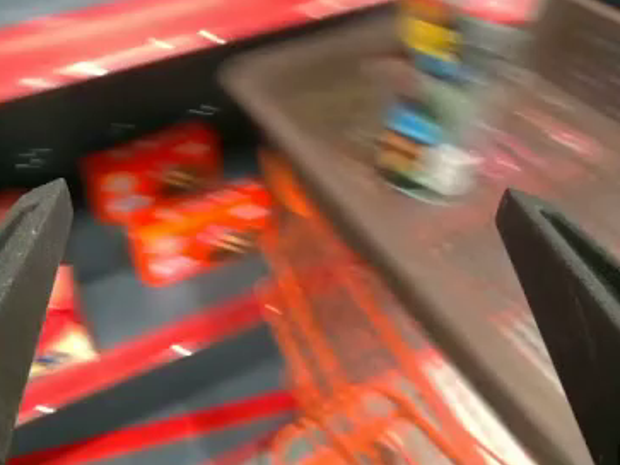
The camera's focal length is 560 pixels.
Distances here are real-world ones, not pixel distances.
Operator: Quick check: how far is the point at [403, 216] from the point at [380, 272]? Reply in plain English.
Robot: Looks like 7.8 centimetres.
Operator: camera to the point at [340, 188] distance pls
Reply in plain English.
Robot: The point at [340, 188] sits about 38.6 centimetres away.
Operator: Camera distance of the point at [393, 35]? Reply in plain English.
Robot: 48.0 centimetres or so.
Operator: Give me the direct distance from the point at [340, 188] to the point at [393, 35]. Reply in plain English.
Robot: Just about 17.4 centimetres.
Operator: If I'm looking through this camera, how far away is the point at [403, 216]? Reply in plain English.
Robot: I'd say 44.4 centimetres.
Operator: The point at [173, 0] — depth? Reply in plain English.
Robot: Looks like 38.0 centimetres.
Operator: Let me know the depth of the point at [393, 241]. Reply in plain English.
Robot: 36.9 centimetres from the camera.
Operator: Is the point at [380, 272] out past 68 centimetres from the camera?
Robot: No.
